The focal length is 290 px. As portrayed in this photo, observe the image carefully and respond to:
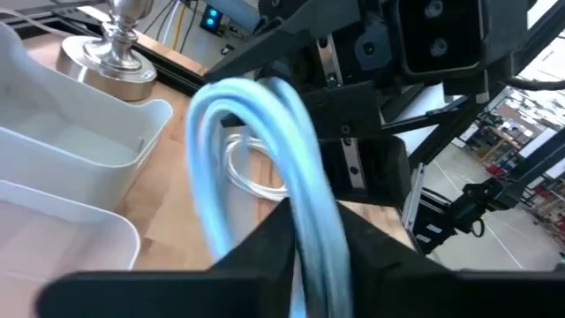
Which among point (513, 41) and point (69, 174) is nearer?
point (513, 41)

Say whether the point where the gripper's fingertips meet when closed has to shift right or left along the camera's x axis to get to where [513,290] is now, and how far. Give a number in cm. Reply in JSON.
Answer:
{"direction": "right", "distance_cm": 1.8}

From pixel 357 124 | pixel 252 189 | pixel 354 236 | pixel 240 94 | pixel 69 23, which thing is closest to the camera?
pixel 354 236

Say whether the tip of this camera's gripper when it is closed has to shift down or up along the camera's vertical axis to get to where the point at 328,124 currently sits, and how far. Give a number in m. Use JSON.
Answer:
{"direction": "up", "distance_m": 0.039}

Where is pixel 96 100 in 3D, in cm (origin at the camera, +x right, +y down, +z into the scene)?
(-21.4, -7.0, 32.2)

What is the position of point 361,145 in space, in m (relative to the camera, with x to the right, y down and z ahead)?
(0.047, -0.010, 0.176)

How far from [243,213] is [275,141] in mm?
302

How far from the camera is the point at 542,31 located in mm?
472

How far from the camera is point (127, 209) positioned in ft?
0.957

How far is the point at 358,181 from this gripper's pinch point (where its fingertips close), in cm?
8.1

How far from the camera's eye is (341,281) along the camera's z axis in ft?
0.247

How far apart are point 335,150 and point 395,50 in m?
0.068

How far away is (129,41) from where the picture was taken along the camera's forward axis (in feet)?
1.370

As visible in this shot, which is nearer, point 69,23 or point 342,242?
point 342,242

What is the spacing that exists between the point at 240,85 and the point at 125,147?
31.3 centimetres

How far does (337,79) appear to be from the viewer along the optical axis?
0.522 feet

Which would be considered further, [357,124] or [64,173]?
[64,173]

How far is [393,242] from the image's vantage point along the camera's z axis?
0.071 m

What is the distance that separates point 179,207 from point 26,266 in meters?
0.139

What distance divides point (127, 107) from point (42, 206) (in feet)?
0.443

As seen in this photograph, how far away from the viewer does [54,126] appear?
12.53 inches

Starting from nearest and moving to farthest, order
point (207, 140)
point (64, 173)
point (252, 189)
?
point (207, 140) → point (64, 173) → point (252, 189)

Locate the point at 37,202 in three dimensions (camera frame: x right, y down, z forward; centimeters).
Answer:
(-20.9, 3.5, 23.8)

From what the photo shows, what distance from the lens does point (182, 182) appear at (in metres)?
0.360

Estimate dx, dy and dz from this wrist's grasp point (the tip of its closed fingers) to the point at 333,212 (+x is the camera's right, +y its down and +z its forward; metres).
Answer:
(0.003, -0.005, -0.030)

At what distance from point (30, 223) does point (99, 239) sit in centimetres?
5.2

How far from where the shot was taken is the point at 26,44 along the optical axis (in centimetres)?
39.8
